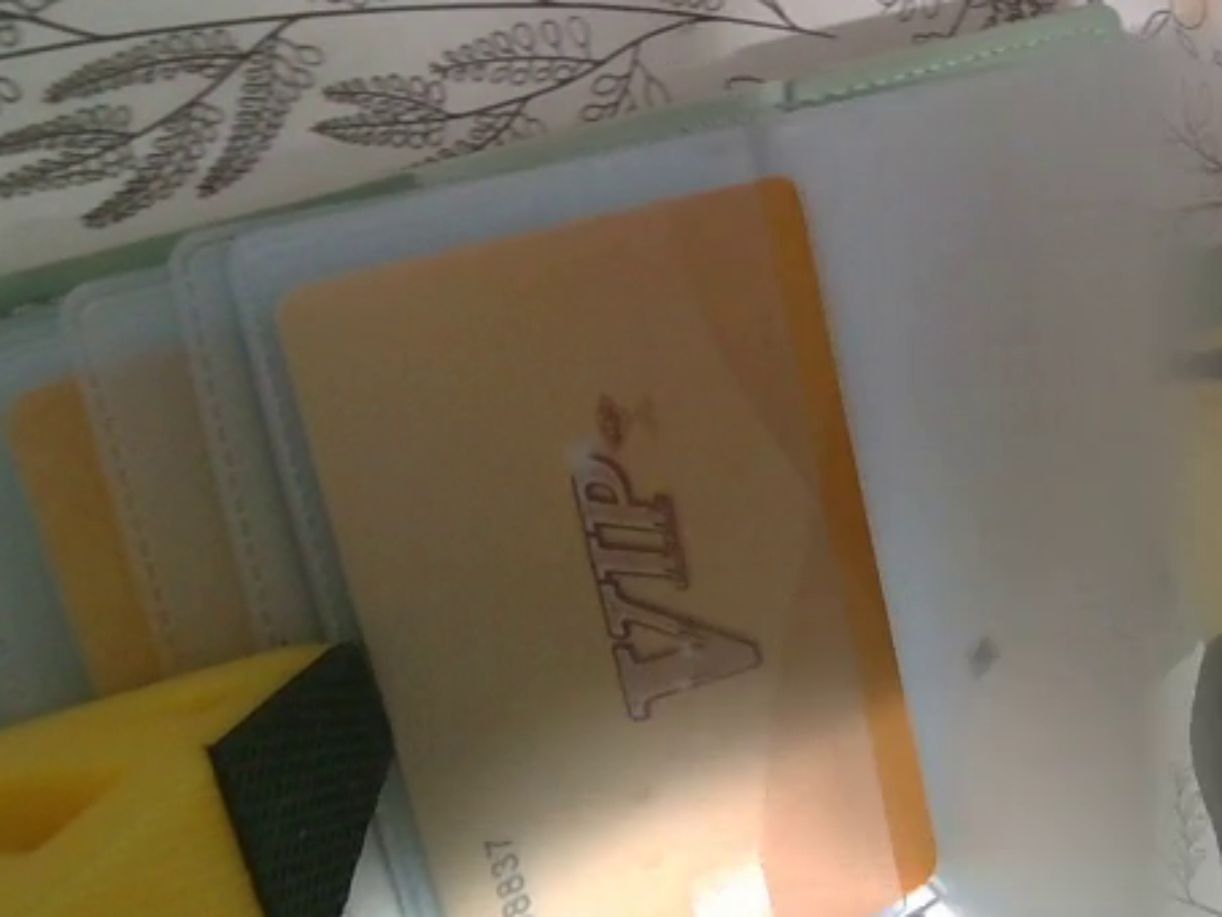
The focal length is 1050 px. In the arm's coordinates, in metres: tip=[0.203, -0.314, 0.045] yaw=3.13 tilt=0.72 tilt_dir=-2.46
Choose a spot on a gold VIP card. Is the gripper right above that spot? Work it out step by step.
Gold VIP card: pixel (619, 573)
Where the gripper would land: (681, 633)
Gap right in the picture ≈ -0.007 m
Gap up in the picture ≈ 0.008 m
Picture right, in the arm's axes = (cos(yaw), sin(yaw)) = (cos(3.13), sin(3.13)) = (-1.000, 0.012)
Picture up, in the arm's axes = (-sin(yaw), cos(yaw)) = (-0.012, -1.000)
Move = gap right * picture right + gap up * picture up = -0.007 * (-1.000, 0.012) + 0.008 * (-0.012, -1.000) = (0.007, -0.008) m
Goal = tip + move = (0.203, -0.314) + (0.007, -0.008) = (0.210, -0.322) m
Length of the move = sqrt(0.007^2 + (-0.008)^2) = 0.011 m
Lined up (within 0.02 m)? 0.011 < 0.02, so yes
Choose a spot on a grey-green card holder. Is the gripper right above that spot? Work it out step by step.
Grey-green card holder: pixel (969, 60)
Where the gripper would land: (681, 633)
Gap right in the picture ≈ 0.048 m
Gap up in the picture ≈ 0.066 m
Picture right, in the arm's axes = (cos(yaw), sin(yaw)) = (cos(3.13), sin(3.13)) = (-1.000, 0.012)
Picture up, in the arm's axes = (-sin(yaw), cos(yaw)) = (-0.012, -1.000)
Move = gap right * picture right + gap up * picture up = 0.048 * (-1.000, 0.012) + 0.066 * (-0.012, -1.000) = (-0.049, -0.065) m
Goal = tip + move = (0.203, -0.314) + (-0.049, -0.065) = (0.154, -0.379) m
Length of the move = sqrt((-0.049)^2 + (-0.065)^2) = 0.081 m
Lined up (within 0.02 m)? 0.081 >= 0.02, so no
